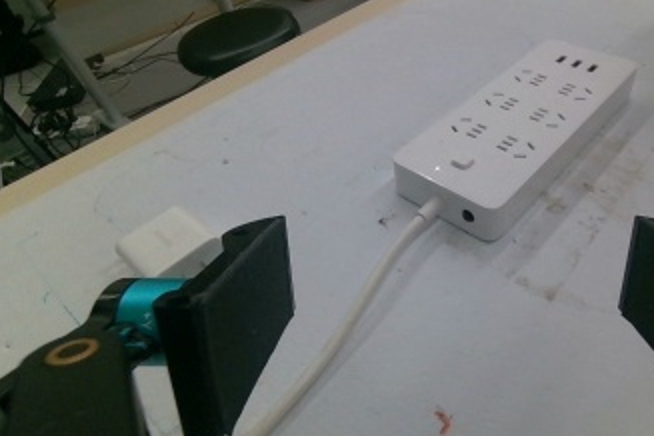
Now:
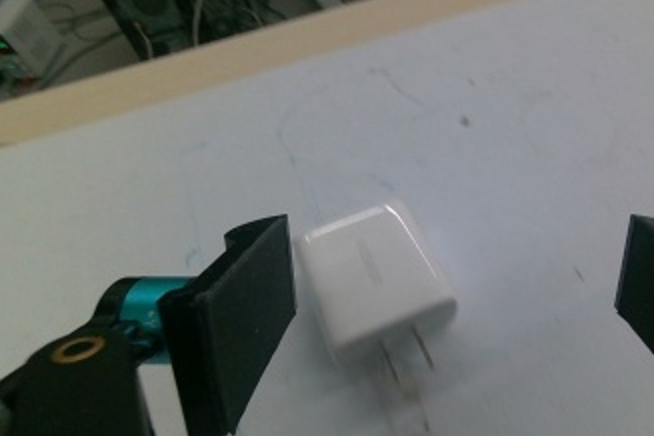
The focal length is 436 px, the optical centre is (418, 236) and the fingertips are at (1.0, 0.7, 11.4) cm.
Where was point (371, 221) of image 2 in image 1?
[162, 219]
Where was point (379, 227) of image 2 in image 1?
[168, 220]
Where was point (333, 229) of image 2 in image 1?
[137, 231]
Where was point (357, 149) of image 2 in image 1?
[155, 198]
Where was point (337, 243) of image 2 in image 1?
[142, 238]
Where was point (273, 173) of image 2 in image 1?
[97, 232]
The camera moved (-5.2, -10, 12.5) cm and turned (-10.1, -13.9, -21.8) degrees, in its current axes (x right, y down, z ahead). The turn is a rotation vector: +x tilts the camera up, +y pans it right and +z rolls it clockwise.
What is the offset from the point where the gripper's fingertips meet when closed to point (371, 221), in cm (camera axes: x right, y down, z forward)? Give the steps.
In image 1: (162, 219)
Lens distortion: small
With the camera's turn undone = (162, 219) rotated by (10.1, 13.9, 21.8) degrees = (316, 78)
Disparity in y = 78 − 221 = -143 px
Pixels from centre = 78 − 236 = -158 px
Depth = (focal length × move down − pixels from centre × move ahead) ÷ disparity = (436 × (-10) − (-158) × 12.5) ÷ (-143) = (-4360 − (-1975)) ÷ (-143) = -2385 ÷ (-143) = 16.7 cm
Right of the camera = (x − centre x) × depth ÷ focal length = (371 − 418) × 16.7 ÷ 436 = -1.8 cm
Down from the camera = (y − centre y) × depth ÷ focal length = (221 − 236) × 16.7 ÷ 436 = -0.6 cm
Offset = (right, down, depth) − fingertips = (-1.8, -0.6, 16.7) − (1.0, 0.7, 11.4) = (-2.8, -1.3, 5.3) cm
Would closing now pinch that exact spot? no
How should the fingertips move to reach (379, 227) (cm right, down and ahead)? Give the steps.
In image 1: (168, 220)
Lens distortion: small
With the camera's turn undone = (168, 220) rotated by (10.1, 13.9, 21.8) degrees = (321, 80)
Disparity in y = 80 − 227 = -147 px
Pixels from centre = 80 − 236 = -156 px
Depth = (focal length × move down − pixels from centre × move ahead) ÷ disparity = (436 × (-10) − (-156) × 12.5) ÷ (-147) = (-4360 − (-1950)) ÷ (-147) = -2410 ÷ (-147) = 16.4 cm
Right of the camera = (x − centre x) × depth ÷ focal length = (379 − 418) × 16.4 ÷ 436 = -1.5 cm
Down from the camera = (y − centre y) × depth ÷ focal length = (227 − 236) × 16.4 ÷ 436 = -0.3 cm
Offset = (right, down, depth) − fingertips = (-1.5, -0.3, 16.4) − (1.0, 0.7, 11.4) = (-2.5, -1.0, 5.0) cm
Would closing now pinch that exact spot? no
